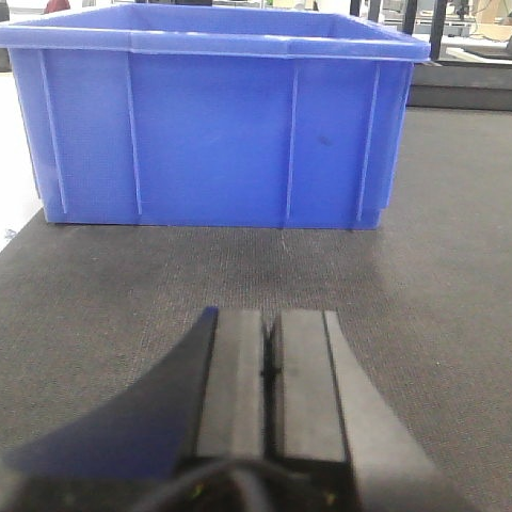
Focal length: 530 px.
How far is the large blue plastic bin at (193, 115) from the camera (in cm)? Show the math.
Real size ~ 31.8 cm
Opposite edges: (22, 112), (404, 119)
Apparent size = sqrt((404 - 22)**2 + (119 - 112)**2) = 382 px
Depth = focal length * real size / apparent size = 530 * 31.8 / 382 = 44.1 cm
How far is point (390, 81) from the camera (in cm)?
43.9
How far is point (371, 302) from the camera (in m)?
0.387
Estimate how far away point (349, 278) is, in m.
0.418
